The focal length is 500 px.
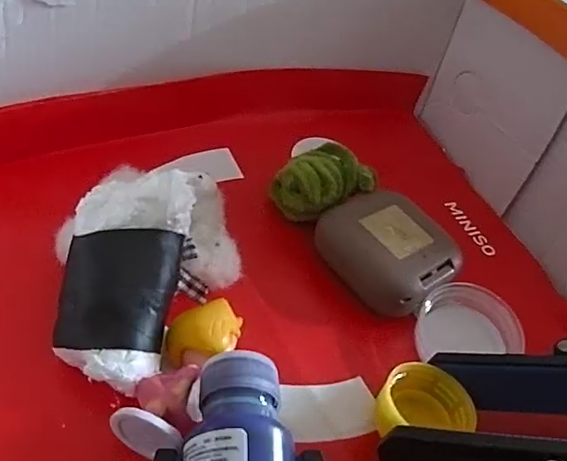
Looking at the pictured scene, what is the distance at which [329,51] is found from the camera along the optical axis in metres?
0.233

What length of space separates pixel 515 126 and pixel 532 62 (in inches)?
1.32

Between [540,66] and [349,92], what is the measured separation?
9.7 cm

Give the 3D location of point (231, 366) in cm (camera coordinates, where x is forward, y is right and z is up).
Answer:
(11.9, -1.2, -3.3)

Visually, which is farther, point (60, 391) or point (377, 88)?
point (377, 88)

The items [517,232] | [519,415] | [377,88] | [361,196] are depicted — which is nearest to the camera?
[519,415]

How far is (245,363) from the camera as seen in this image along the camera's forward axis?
0.119m

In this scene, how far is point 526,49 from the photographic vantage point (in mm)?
208

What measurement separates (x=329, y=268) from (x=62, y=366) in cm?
10.0

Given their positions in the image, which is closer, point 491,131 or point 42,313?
point 42,313

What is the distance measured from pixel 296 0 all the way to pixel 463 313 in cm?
14.8

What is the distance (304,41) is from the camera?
8.79 inches

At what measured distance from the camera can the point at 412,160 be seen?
250 mm

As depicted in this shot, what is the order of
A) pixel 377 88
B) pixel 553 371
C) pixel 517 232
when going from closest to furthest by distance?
1. pixel 553 371
2. pixel 517 232
3. pixel 377 88

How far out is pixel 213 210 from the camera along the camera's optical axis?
175 millimetres

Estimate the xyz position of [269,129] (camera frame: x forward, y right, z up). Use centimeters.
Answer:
(23.6, -0.6, 4.8)

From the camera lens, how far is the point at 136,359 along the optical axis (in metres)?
0.122

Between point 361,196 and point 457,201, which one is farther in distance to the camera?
point 457,201

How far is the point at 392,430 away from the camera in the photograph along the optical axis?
0.121 meters

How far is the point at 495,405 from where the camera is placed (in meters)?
0.138

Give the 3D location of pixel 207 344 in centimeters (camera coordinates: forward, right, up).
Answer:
(13.0, -2.0, -3.0)

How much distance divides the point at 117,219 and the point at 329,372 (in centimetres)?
8.0

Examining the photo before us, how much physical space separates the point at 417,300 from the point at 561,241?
97mm
